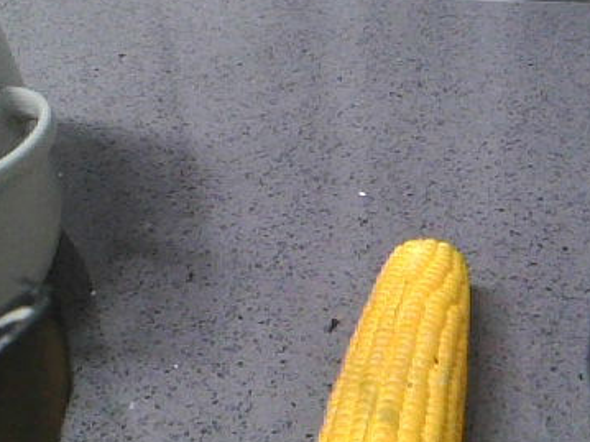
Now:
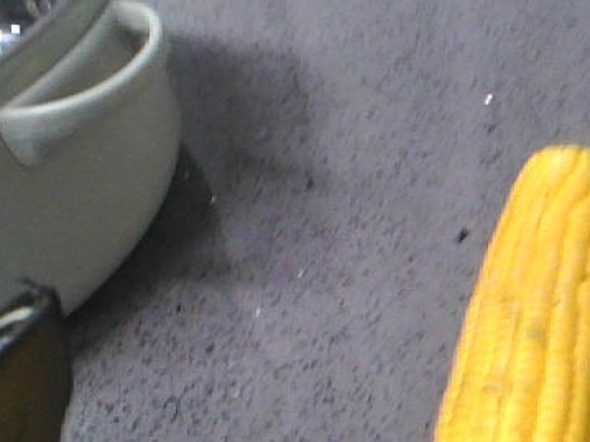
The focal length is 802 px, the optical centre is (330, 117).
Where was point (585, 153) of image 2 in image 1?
[442, 246]
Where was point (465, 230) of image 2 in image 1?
[336, 320]
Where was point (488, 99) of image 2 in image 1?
[362, 194]
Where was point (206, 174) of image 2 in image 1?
[87, 266]
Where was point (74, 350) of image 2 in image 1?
out of view
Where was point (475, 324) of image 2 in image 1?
[336, 410]
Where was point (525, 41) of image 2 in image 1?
[397, 139]
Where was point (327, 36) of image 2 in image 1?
[214, 131]
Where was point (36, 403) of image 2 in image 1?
on the gripper
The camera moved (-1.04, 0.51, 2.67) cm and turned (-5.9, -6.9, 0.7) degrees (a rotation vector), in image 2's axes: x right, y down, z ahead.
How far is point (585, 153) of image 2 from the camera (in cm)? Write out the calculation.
Same point in image 1: (442, 246)
Lens distortion: small
Without the rotation = (442, 246) rotated by (5.9, 6.9, -0.7) degrees = (542, 162)
Disparity in x = 542 − 585 = -43 px
Pixels from centre = 542 − 330 = 212 px
Depth = (focal length × move right − pixels from centre × move ahead) / disparity = (802 × (-1.04) − 212 × 2.67) / (-43) = (-834.08 − 566.04) / (-43) = -1400.12 / (-43) = 32.6 cm
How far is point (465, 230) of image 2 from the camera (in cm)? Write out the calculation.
Same point in image 1: (336, 320)
Lens distortion: small
Without the rotation = (336, 320) rotated by (5.9, 6.9, -0.7) degrees = (434, 235)
Disparity in x = 434 − 465 = -31 px
Pixels from centre = 434 − 330 = 104 px
Depth = (focal length × move right − pixels from centre × move ahead) / disparity = (802 × (-1.04) − 104 × 2.67) / (-31) = (-834.08 − 277.68) / (-31) = -1111.76 / (-31) = 35.9 cm
